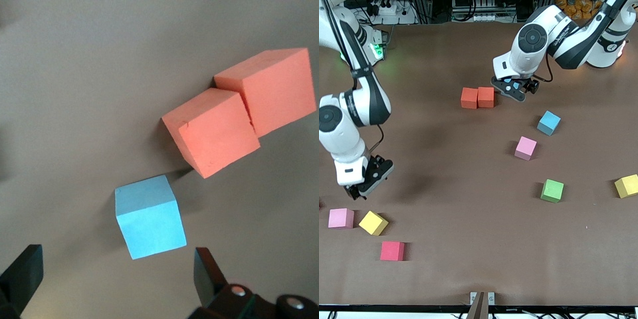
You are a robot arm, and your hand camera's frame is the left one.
Question: Determine the physical width of the small light-blue cube at pixel (149, 216).
Answer: 60 mm

Question: What is the distance between the camera and the small light-blue cube at pixel (149, 216)?
Answer: 252 mm

